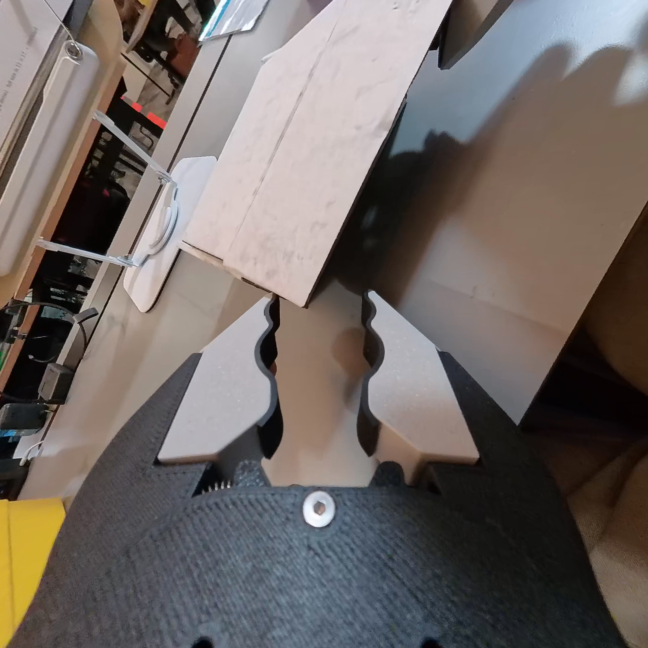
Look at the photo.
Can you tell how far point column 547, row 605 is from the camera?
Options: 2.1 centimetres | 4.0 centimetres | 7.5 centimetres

4.0 centimetres

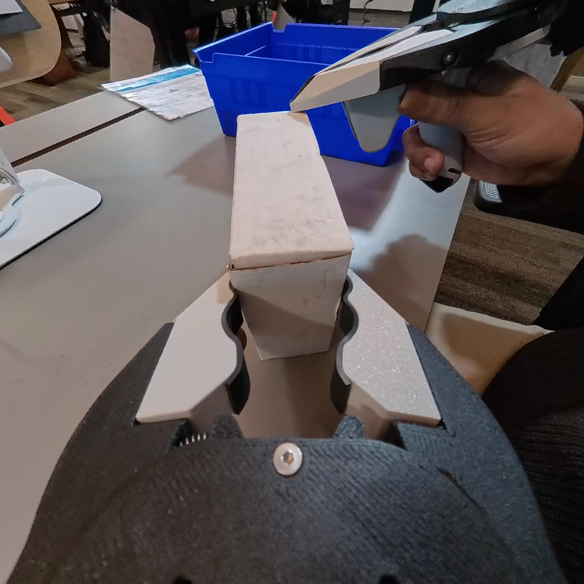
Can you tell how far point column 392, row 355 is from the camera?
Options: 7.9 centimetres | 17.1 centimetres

7.9 centimetres

